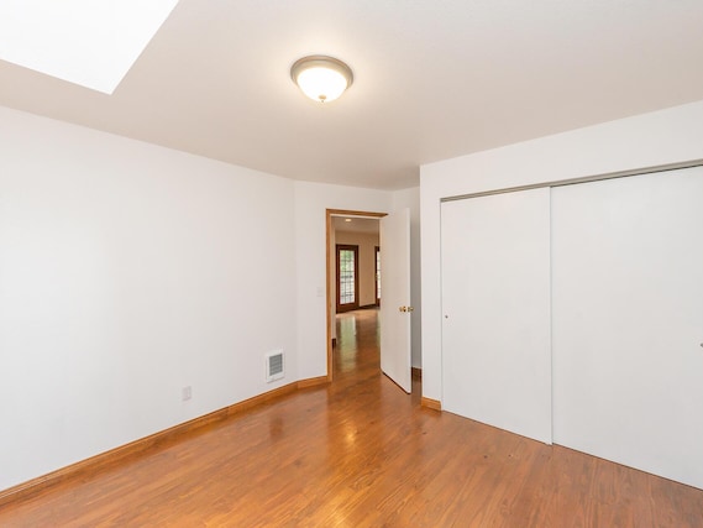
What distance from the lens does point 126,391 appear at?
2.45m

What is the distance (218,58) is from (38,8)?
914 mm

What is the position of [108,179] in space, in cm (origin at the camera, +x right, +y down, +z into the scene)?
(-175, -61, 239)

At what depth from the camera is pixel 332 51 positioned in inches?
55.5

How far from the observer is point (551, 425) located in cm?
237

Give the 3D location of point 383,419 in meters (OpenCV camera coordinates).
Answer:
(0.29, 1.38, 2.80)

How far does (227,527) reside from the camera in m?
1.70

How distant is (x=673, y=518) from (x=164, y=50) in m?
3.44

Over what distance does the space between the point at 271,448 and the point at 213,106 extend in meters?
2.40

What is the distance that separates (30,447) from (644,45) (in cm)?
393

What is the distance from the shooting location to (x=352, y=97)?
5.85 ft

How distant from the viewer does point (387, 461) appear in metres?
2.20

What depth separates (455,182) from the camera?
284cm

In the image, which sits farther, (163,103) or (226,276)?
(226,276)

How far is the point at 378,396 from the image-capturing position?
331 cm

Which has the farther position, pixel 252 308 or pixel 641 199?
pixel 252 308

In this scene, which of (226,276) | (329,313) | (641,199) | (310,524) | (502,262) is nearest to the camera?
(310,524)

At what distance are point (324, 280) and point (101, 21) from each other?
2761 millimetres

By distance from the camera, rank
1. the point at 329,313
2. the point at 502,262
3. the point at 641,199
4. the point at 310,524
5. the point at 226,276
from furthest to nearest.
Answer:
the point at 329,313, the point at 226,276, the point at 502,262, the point at 641,199, the point at 310,524

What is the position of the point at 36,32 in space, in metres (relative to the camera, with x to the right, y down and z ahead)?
(-1.49, -1.10, 1.58)

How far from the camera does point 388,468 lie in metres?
2.14

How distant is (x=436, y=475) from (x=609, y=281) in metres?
1.77

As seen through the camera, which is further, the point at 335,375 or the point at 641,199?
the point at 335,375
